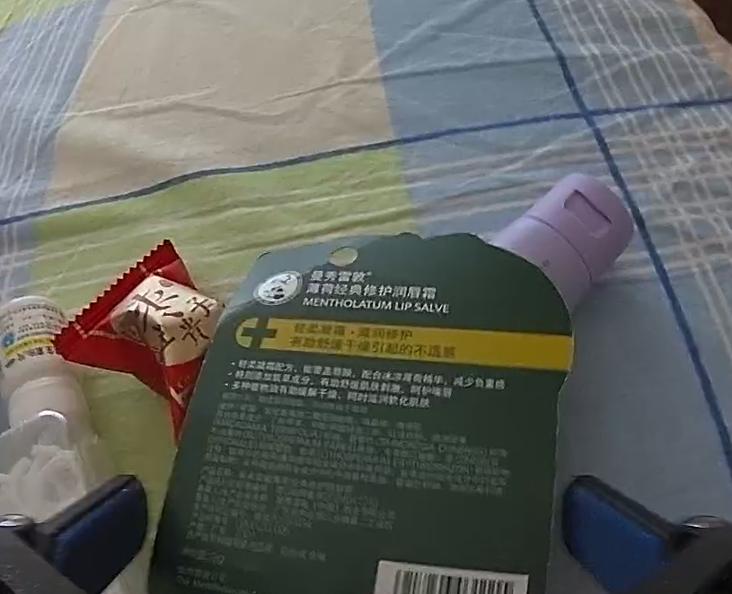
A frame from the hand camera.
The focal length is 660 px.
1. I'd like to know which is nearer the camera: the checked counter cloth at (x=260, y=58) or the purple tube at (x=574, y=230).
It looks like the purple tube is nearer.
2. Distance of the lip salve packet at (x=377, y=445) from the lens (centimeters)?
14.9 cm.
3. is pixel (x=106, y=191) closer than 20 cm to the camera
No.
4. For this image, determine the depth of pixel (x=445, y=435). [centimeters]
Depth: 14.9 cm.
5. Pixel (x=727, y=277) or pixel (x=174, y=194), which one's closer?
Pixel (x=727, y=277), it seems.
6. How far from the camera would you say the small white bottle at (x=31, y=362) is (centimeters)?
Its depth is about 18.6 cm.
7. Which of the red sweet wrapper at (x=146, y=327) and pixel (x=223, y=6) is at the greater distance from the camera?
Pixel (x=223, y=6) is the more distant one.
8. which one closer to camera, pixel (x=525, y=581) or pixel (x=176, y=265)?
Pixel (x=525, y=581), it seems.
